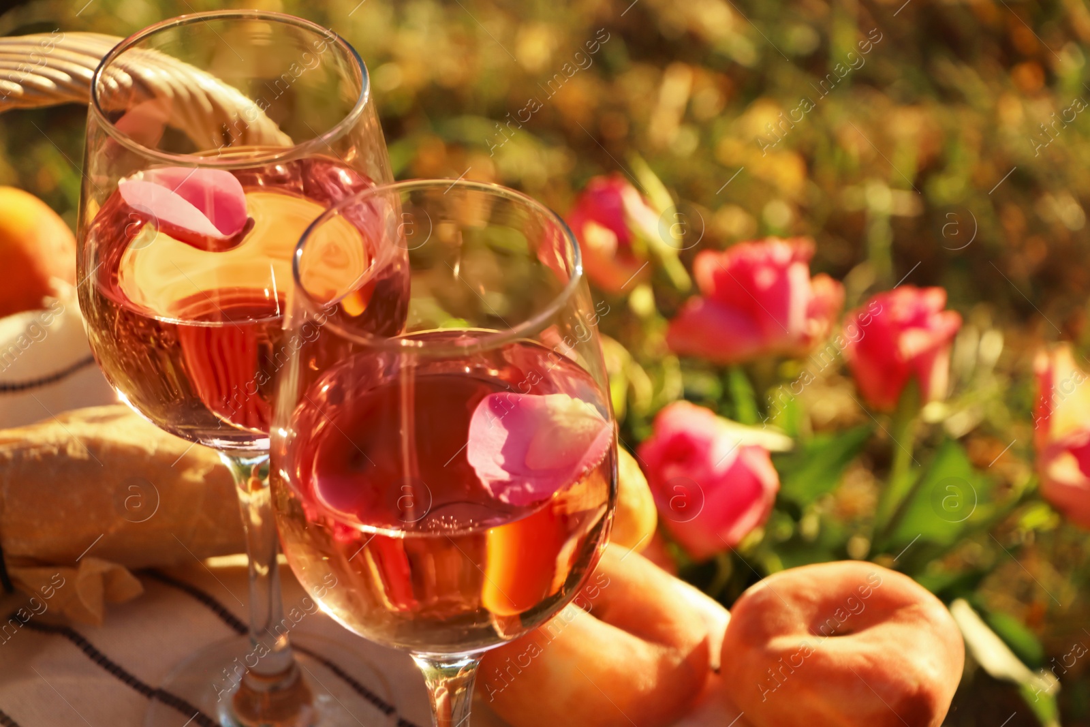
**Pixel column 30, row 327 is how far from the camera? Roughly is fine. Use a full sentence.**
Measured from the camera, pixel column 30, row 327 is 22 in away.

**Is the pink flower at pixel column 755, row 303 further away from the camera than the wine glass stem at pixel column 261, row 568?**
yes

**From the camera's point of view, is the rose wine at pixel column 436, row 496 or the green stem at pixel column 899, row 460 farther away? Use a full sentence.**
Of the green stem at pixel column 899, row 460 and the rose wine at pixel column 436, row 496, the one farther from the camera is the green stem.

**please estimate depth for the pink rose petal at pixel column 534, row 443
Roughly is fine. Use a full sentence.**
The pink rose petal at pixel column 534, row 443 appears at a camera distance of 15 in.

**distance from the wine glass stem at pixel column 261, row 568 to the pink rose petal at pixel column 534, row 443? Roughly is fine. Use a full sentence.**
Measured point to point, the wine glass stem at pixel column 261, row 568 and the pink rose petal at pixel column 534, row 443 are 5 in apart.

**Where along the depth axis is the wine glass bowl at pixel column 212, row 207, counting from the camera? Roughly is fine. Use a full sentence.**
From where the picture was taken, the wine glass bowl at pixel column 212, row 207 is about 17 in away.

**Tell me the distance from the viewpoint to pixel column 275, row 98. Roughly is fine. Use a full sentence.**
The picture puts pixel column 275, row 98 at a depth of 19 in.

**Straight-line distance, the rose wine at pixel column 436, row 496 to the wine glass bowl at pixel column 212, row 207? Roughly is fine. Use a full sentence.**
The vector from the rose wine at pixel column 436, row 496 to the wine glass bowl at pixel column 212, row 207 has a length of 4 in.

